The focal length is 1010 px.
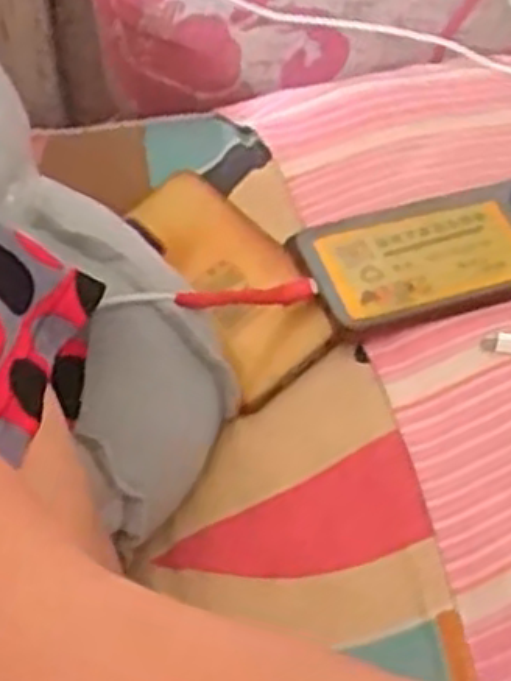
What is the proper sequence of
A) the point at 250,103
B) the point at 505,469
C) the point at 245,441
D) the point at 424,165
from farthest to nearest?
the point at 250,103, the point at 424,165, the point at 245,441, the point at 505,469

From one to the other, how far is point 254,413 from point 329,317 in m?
0.061

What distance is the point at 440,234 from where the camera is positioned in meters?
0.525

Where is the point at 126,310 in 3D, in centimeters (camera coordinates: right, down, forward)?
(-5.7, -1.3, 45.9)

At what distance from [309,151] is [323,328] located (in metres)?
0.124

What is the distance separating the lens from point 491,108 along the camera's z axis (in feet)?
2.041

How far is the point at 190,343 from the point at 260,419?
56mm

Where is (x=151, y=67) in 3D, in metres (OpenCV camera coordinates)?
(-0.068, -0.178, 0.691)

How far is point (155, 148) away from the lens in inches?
27.03

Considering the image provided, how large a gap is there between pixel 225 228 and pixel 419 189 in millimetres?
109

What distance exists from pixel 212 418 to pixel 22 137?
17.0 cm

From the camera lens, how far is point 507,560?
0.431 meters

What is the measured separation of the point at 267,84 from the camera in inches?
27.35

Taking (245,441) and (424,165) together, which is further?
(424,165)

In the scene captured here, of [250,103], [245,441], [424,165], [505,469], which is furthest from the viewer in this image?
[250,103]

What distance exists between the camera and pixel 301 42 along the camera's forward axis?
26.68 inches

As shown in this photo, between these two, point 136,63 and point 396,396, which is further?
point 136,63

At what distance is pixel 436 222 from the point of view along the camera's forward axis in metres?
0.531

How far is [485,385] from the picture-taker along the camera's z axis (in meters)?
0.468

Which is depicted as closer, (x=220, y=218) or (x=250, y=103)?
(x=220, y=218)

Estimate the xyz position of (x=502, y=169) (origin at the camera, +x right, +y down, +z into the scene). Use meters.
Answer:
(0.136, -0.094, 0.565)

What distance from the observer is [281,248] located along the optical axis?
1.792 ft

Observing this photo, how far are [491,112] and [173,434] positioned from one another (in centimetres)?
29.1
